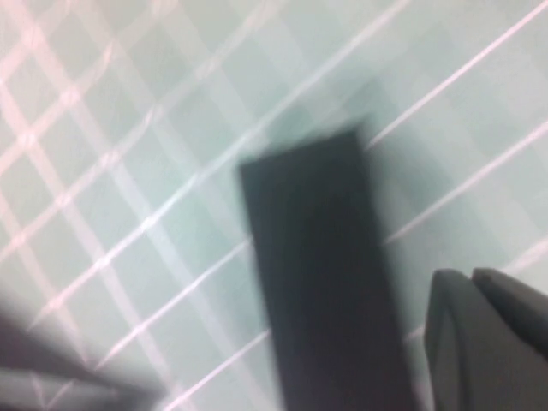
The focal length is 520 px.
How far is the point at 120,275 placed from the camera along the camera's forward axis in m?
0.360

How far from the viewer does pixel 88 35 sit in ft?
1.251

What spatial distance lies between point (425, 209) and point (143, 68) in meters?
0.216

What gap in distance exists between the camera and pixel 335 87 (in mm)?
332

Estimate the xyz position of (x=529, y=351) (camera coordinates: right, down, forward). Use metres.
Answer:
(0.037, 0.019, 0.075)

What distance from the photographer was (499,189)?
0.305m

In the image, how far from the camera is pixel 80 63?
0.382 meters

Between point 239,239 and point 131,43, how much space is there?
0.161 meters

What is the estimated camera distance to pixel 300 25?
33.9 cm

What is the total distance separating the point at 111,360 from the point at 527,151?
29.4cm

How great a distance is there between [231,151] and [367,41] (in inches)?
4.37

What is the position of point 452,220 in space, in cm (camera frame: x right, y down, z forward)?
(10.7, 0.2, 31.0)

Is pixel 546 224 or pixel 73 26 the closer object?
pixel 546 224

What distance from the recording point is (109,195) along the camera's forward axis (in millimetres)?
368

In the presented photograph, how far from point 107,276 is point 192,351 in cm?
8.0

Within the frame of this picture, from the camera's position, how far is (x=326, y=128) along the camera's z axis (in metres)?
0.332

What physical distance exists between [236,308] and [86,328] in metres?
0.108

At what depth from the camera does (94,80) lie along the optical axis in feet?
1.240

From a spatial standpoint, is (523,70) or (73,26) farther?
(73,26)

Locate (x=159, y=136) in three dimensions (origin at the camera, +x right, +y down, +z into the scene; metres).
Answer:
(-0.078, -0.056, 0.362)
